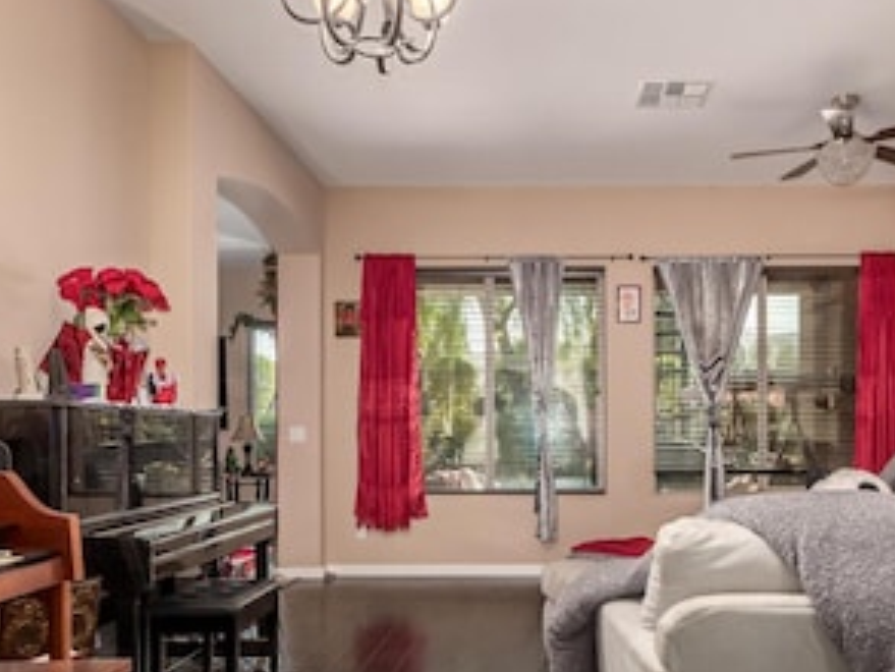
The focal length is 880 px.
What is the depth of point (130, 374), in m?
3.17
